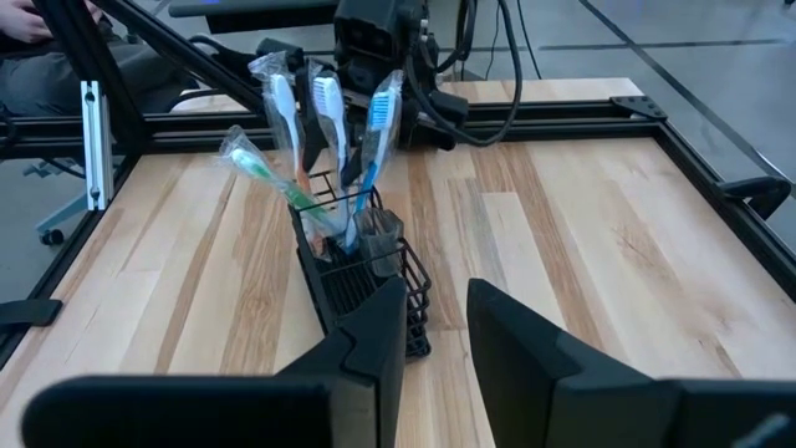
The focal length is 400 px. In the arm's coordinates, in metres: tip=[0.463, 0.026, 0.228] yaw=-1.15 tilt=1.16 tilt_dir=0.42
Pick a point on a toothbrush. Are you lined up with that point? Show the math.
Toothbrush: pixel (382, 103)
Spot straight below the gripper: below the picture
Error right in the picture ≈ -0.023 m
Error up in the picture ≈ 0.232 m
Picture right, in the arm's axes = (cos(yaw), sin(yaw)) = (cos(-1.15), sin(-1.15)) = (0.408, -0.913)
Picture up, in the arm's axes = (-sin(yaw), cos(yaw)) = (0.913, 0.408)
Move = error right * picture right + error up * picture up = -0.023 * (0.408, -0.913) + 0.232 * (0.913, 0.408) = (0.202, 0.116) m
Goal = tip + move = (0.463, 0.026) + (0.202, 0.116) = (0.665, 0.142) m
Distance to move = sqrt(0.202^2 + 0.116^2) = 0.233 m
Lined up (within 0.02 m)? 0.233 >= 0.02, so no
